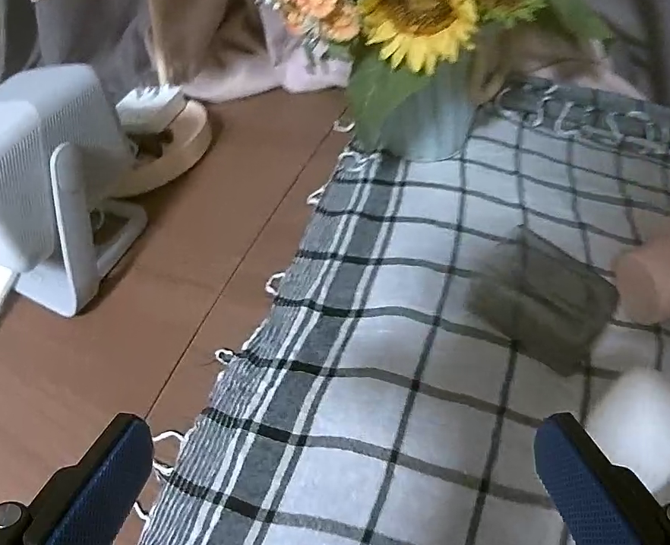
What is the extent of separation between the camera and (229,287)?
381 mm

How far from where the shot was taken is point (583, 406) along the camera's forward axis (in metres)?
0.276

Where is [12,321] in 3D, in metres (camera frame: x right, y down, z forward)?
(-0.316, 0.045, 0.376)

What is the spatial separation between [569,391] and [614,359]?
0.049m

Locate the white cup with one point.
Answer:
(646,438)

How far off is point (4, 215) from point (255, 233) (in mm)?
222

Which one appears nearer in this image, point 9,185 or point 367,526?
point 367,526

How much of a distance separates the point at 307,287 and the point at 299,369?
7.4 centimetres

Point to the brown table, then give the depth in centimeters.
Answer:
(61, 377), 33.2 centimeters

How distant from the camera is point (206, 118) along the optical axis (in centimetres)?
51.5

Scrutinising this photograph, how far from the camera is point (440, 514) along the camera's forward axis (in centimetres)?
24.2

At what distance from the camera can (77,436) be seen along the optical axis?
0.296 meters

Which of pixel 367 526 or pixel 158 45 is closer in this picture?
pixel 367 526

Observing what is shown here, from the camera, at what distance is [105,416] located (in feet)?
1.006

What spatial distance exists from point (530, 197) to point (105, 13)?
67.4 centimetres

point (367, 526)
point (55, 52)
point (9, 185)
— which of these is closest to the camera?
point (367, 526)

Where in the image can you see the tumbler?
[539,297]

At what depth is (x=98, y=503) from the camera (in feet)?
0.245

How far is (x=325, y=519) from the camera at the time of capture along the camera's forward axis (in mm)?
247

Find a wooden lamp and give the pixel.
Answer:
(163,73)

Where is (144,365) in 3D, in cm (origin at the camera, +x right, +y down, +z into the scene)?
(-14.7, 7.1, 33.5)
